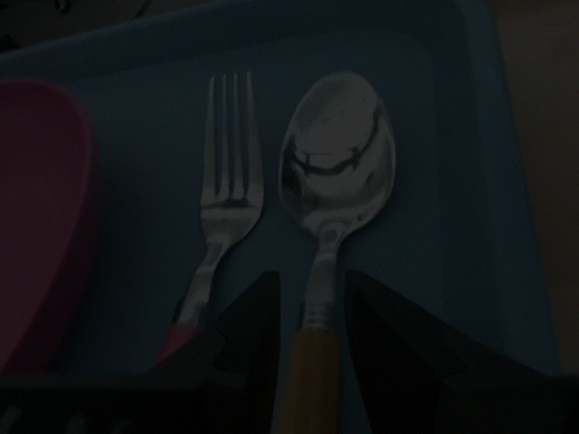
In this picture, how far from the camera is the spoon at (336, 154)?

0.143 meters

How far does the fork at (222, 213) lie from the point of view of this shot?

0.155 meters

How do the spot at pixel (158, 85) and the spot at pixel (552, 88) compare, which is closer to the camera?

The spot at pixel (552, 88)

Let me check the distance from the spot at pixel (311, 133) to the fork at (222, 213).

0.043 meters

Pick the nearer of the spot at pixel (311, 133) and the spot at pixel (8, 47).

The spot at pixel (311, 133)

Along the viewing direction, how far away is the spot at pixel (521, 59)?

0.168 meters

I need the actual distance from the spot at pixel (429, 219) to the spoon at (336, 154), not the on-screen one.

0.036 meters

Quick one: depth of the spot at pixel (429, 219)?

0.134 meters

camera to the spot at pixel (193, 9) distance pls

0.230 meters

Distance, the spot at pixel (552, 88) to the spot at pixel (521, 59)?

0.020 meters

